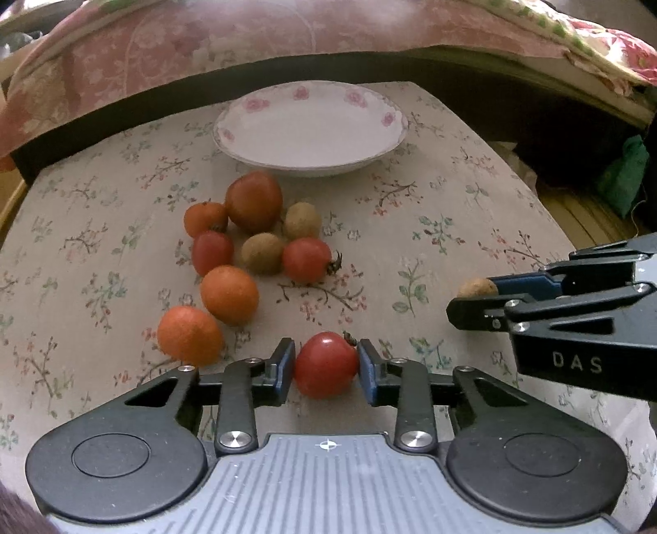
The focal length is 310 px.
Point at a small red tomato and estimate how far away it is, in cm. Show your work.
Location: (327, 362)
Edge pixels: (300, 352), (351, 382)
Size in the image = sqrt((351 - 300)^2 + (382 - 352)^2) = 59 px
True size ≈ 2.7 cm
Distance = focal length * true size / size in the image = 310 * 2.7 / 59 = 14.2 cm
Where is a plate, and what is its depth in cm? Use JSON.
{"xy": [297, 128], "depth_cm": 29.2}
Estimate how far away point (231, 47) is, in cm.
28.6
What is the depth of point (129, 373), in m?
0.154
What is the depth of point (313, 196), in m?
0.242
